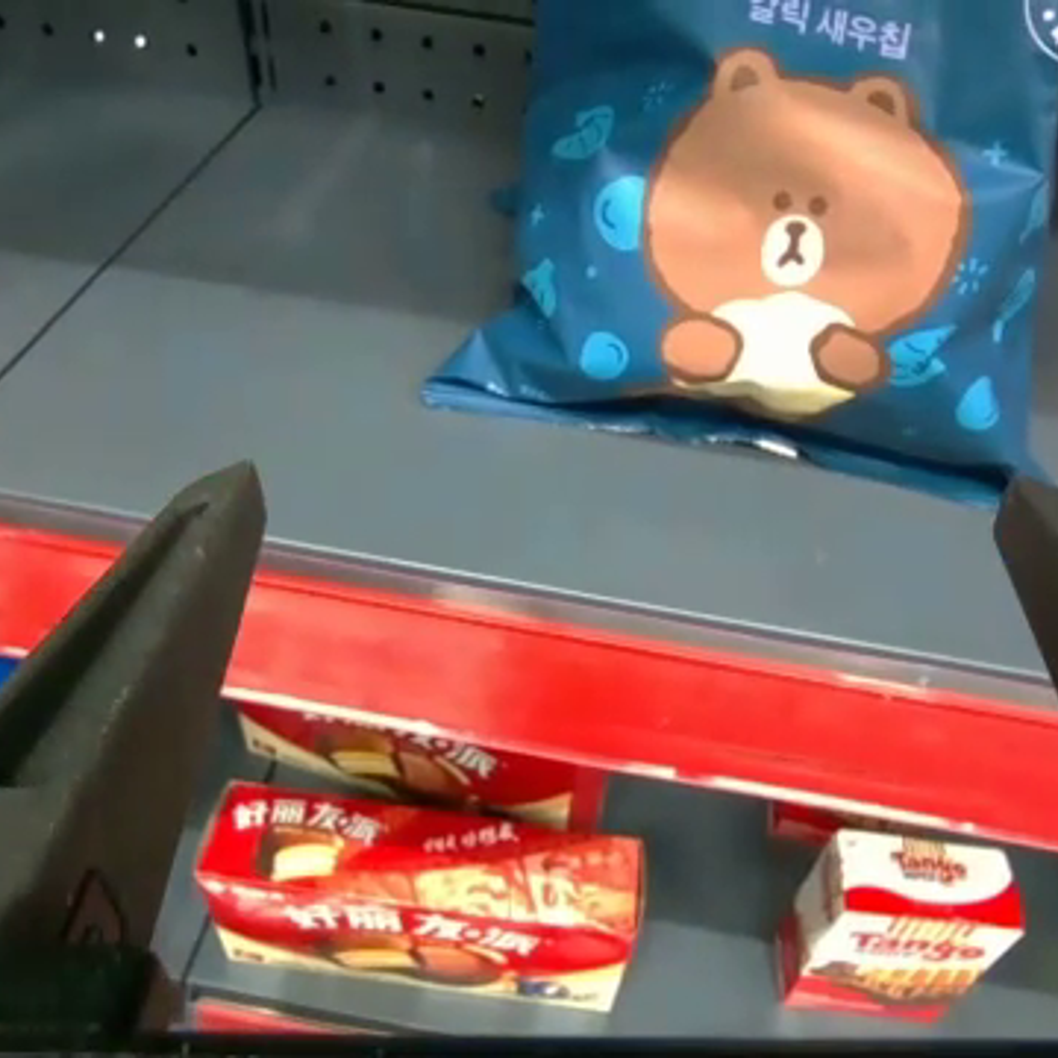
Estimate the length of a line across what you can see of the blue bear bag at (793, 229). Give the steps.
True size ≈ 15.3 cm
Edges: (511, 205), (1044, 252)
Apparent size = √((1044 - 511)² + (252 - 205)²) = 535 px
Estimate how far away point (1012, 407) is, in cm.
28.3
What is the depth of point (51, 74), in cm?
48.7
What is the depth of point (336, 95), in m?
0.48
